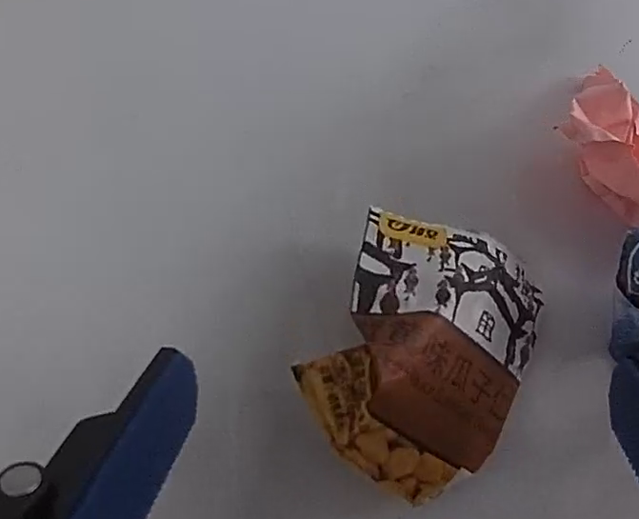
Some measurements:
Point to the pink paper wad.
631,159
